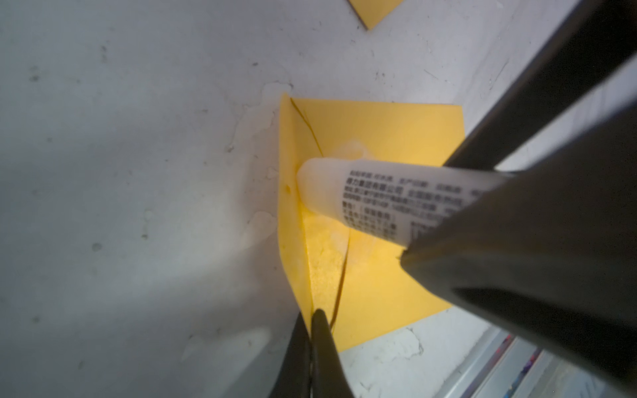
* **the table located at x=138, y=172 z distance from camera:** 77 millimeters.
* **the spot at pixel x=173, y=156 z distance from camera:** 82 millimeters.
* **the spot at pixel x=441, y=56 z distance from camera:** 138 millimeters.
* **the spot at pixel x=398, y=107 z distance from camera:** 121 millimeters.
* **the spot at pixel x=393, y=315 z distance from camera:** 116 millimeters.
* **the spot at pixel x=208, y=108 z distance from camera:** 87 millimeters.
